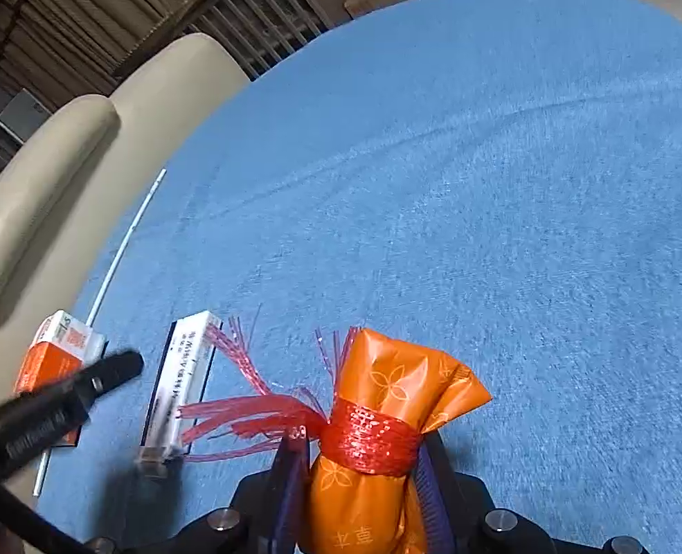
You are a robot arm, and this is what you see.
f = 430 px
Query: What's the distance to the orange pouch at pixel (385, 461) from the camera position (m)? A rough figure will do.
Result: roughly 0.10 m
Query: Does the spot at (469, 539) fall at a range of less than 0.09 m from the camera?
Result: yes
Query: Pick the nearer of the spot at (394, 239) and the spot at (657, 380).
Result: the spot at (657, 380)
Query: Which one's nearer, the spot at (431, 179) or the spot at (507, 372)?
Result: the spot at (507, 372)
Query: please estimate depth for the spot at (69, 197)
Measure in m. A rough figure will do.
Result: roughly 0.65 m
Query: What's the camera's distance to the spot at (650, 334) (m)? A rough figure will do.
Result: roughly 0.13 m
